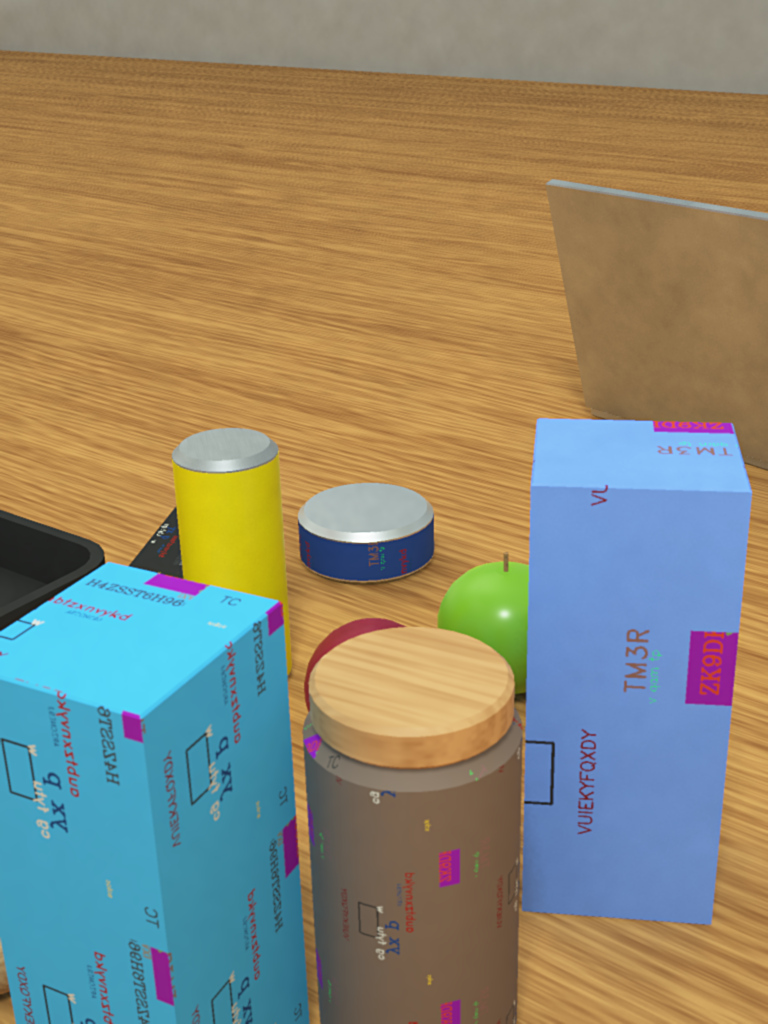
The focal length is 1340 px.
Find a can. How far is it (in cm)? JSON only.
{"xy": [366, 533], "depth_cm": 80.2}
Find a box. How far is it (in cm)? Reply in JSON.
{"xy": [630, 664], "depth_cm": 49.3}
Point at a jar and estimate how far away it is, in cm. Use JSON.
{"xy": [414, 829], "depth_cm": 41.5}
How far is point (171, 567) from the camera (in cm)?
75.6
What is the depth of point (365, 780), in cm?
41.3
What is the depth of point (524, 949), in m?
0.53
